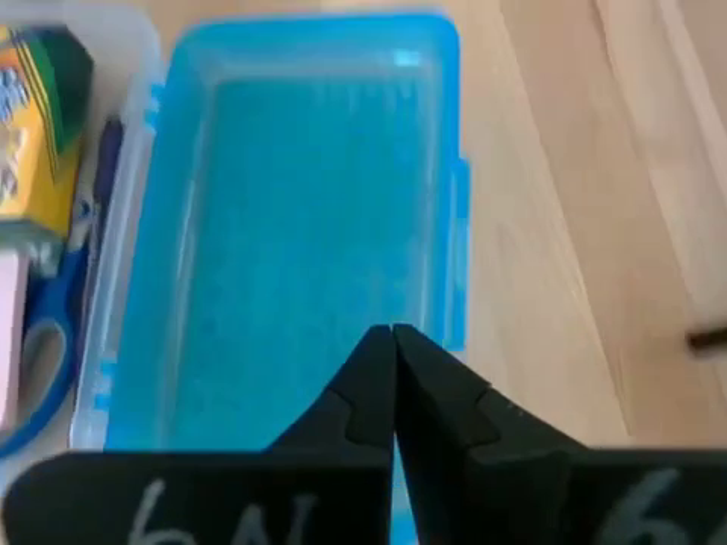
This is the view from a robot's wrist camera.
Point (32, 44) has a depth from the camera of 219 millimeters.
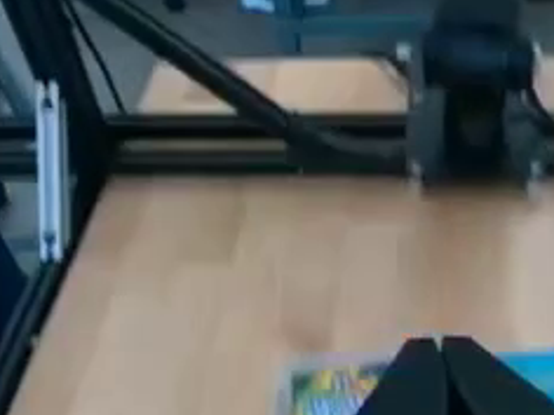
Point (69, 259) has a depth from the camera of 688 millimeters.
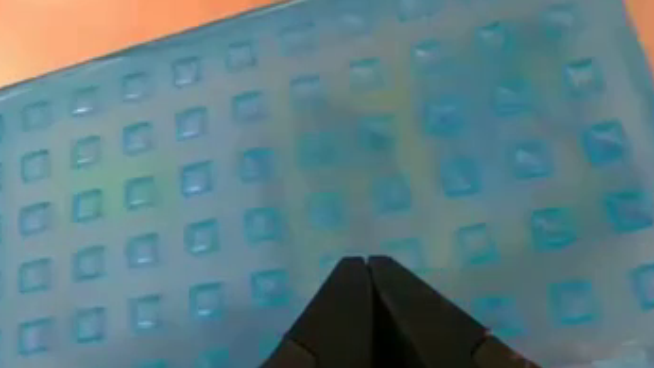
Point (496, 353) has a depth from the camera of 71 millimeters.
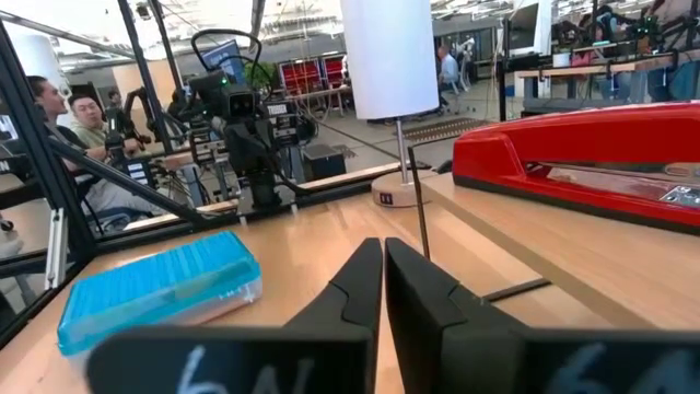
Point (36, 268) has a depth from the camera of 689 millimeters.
